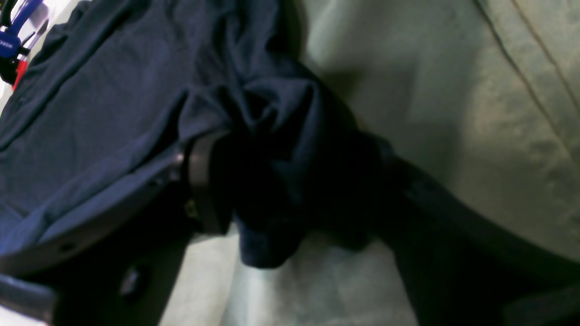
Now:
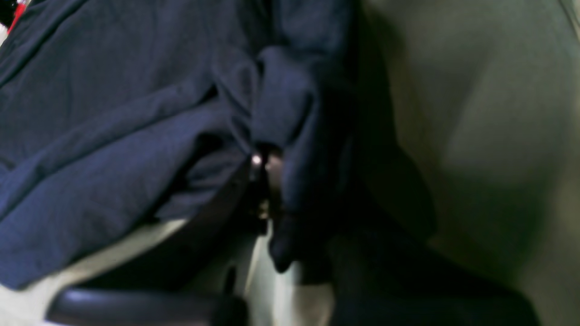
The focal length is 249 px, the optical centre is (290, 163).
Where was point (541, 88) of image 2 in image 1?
[442, 105]
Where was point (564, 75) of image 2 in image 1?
[459, 92]
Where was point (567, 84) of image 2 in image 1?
[462, 99]
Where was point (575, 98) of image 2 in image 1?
[469, 110]
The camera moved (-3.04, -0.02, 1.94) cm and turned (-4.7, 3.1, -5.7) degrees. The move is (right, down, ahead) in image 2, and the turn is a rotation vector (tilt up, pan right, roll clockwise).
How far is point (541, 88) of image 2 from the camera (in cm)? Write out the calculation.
In image 1: (442, 105)
Lens distortion: small
With the camera's turn undone = (442, 105) rotated by (4.7, -3.1, 5.7) degrees = (433, 100)
Parallax in x = 433 - 541 = -108 px
Pixels from centre = 433 - 290 = 143 px
Depth = (focal length * move right - pixels from centre * move ahead) / parallax = (249 * (-3.04) - 143 * 1.94) / (-108) = (-756.96 - 277.42) / (-108) = -1034.38 / (-108) = 9.6 cm
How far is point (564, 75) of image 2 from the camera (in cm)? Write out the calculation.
In image 1: (459, 92)
Lens distortion: too large to triangulate
Estimated depth: about 9.0 cm
